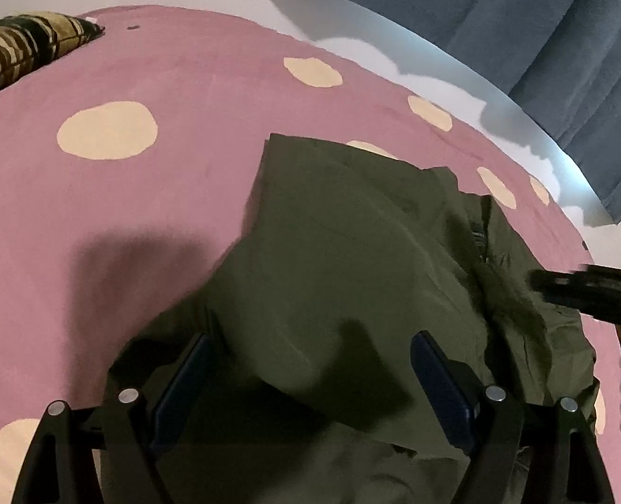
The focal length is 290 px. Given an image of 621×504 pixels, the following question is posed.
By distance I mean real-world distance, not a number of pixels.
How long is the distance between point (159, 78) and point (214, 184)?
20.1 centimetres

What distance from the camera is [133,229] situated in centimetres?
16.0

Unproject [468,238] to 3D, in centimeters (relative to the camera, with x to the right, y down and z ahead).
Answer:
(16.5, -1.5, 26.9)

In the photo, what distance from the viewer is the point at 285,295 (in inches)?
5.98

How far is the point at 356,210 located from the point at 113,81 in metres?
0.323

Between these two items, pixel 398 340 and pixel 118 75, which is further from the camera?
pixel 118 75

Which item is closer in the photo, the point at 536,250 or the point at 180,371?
the point at 180,371

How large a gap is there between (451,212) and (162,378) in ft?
0.974

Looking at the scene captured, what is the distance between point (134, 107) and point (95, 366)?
9.67 inches

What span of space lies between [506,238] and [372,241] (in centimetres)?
25.2

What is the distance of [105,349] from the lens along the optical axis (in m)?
0.115

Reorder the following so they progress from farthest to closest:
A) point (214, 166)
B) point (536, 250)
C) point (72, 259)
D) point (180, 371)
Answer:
1. point (536, 250)
2. point (214, 166)
3. point (72, 259)
4. point (180, 371)

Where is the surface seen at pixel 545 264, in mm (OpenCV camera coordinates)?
(417, 19, 383)

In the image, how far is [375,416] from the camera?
5.19 inches

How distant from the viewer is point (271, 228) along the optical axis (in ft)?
0.574

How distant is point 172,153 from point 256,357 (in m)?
0.177

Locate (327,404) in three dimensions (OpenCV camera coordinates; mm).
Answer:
(9, 77, 130)

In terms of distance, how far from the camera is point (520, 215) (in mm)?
427

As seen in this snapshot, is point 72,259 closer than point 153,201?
Yes

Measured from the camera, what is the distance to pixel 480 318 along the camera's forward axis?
220 millimetres

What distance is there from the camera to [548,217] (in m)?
0.504

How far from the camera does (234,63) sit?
0.336 meters

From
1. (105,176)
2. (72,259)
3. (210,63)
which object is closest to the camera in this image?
(72,259)
